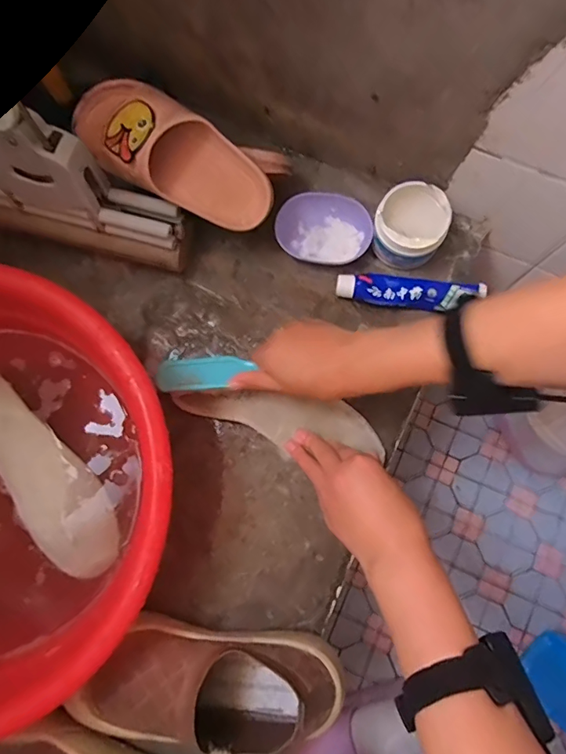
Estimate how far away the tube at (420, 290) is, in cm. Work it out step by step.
Edge pixels: (336, 282), (485, 297)
Real size ≈ 17.0 cm
Apparent size = √((485 - 336)² + (297 - 282)²) = 150 px
Focal length ≈ 480 px
Distance from the camera = focal length × real size / apparent size = 480 × 17.0 / 150 = 54.4 cm
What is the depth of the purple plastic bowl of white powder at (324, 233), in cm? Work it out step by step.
Edge pixels: (274, 229), (373, 229)
Real size ≈ 11.4 cm
Apparent size = 373 - 274 = 99 px
Distance from the camera = focal length × real size / apparent size = 480 × 11.4 / 99 = 55.3 cm
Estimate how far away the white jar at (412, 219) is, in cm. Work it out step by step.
Edge pixels: (412, 180), (412, 269)
Real size ≈ 9.7 cm
Apparent size = 269 - 180 = 89 px
Distance from the camera = focal length × real size / apparent size = 480 × 9.7 / 89 = 52.3 cm
